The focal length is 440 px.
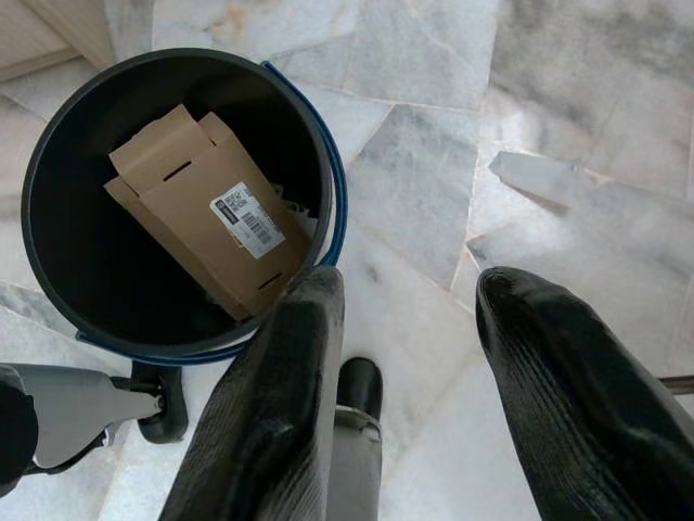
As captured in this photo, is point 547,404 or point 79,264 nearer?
point 547,404

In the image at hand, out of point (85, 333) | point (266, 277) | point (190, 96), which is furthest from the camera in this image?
point (266, 277)

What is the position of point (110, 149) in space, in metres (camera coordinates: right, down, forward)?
(-0.263, -0.114, 0.491)

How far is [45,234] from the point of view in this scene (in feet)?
1.381

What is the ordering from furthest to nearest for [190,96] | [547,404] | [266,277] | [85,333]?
1. [266,277]
2. [190,96]
3. [85,333]
4. [547,404]

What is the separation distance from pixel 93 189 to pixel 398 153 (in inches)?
16.59

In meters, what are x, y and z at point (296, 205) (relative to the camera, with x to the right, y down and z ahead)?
(-0.070, -0.066, 0.630)

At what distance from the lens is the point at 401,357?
64.5 cm

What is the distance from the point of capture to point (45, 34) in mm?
650

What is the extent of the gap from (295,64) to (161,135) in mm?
313

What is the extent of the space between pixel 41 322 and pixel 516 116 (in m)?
0.808

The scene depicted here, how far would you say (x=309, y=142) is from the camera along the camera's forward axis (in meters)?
0.435

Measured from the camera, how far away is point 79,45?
27.07 inches

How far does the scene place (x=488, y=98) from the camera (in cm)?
69.3

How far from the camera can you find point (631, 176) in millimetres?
670

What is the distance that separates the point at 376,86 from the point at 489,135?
0.636 feet

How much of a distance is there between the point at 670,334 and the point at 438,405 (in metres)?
0.353

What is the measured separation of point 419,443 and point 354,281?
0.250 meters

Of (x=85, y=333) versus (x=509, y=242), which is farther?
(x=509, y=242)

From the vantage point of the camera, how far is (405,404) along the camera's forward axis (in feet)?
2.089

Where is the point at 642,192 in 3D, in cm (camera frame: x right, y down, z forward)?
(44.9, -9.0, 66.6)

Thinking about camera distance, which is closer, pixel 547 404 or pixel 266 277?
pixel 547 404

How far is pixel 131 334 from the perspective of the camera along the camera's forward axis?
1.395ft
